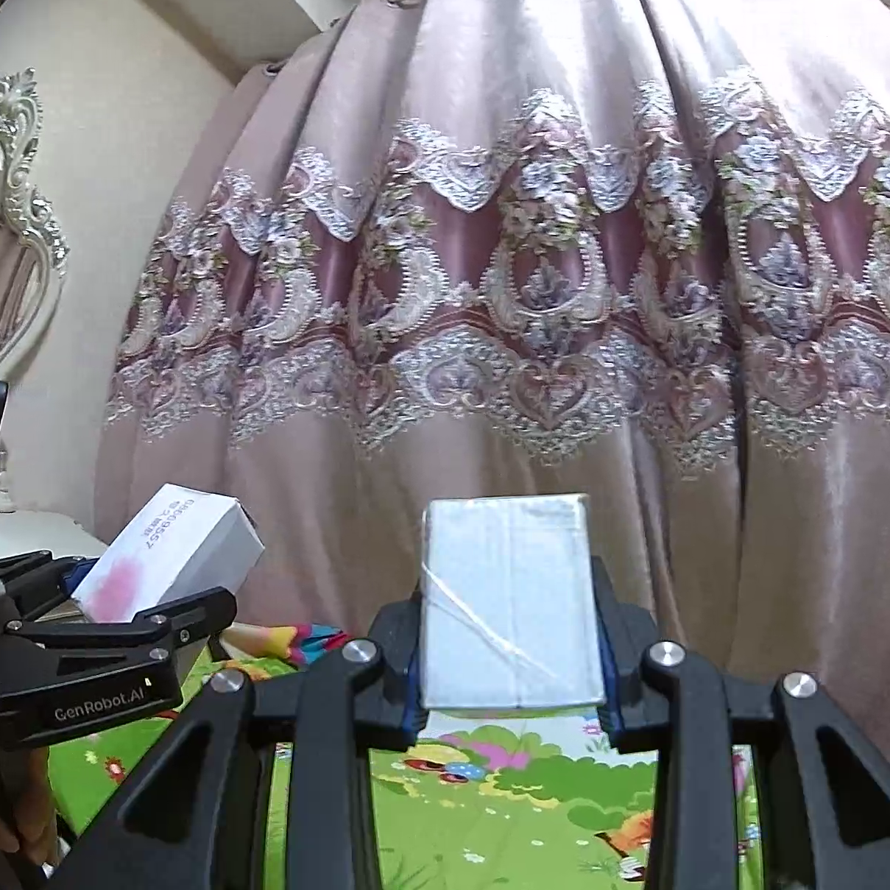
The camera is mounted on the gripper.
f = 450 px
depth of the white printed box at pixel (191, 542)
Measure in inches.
6.0 inches
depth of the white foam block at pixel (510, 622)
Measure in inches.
3.3 inches
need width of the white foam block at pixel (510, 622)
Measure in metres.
0.033 metres
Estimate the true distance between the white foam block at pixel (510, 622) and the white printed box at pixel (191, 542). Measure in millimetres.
153 millimetres
